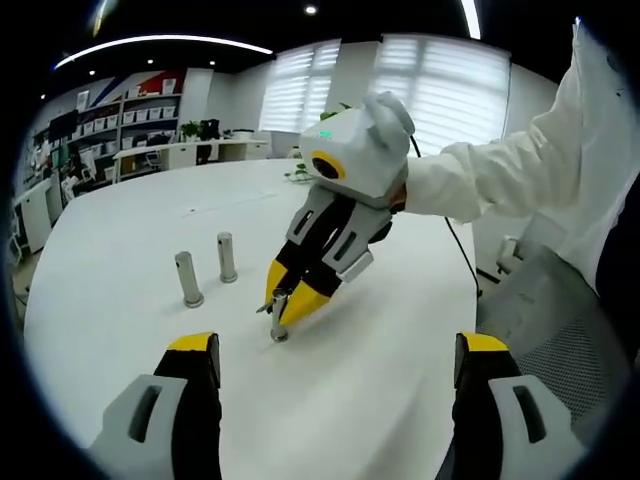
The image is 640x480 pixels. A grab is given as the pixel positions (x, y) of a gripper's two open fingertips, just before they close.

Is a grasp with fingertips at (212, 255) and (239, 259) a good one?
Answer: Yes

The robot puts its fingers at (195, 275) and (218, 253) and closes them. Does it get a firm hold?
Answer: No

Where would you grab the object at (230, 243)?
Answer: [[211, 258], [241, 255]]

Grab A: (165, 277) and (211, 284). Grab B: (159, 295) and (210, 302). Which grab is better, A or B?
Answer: A

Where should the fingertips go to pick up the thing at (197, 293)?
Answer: [[176, 289], [197, 268]]

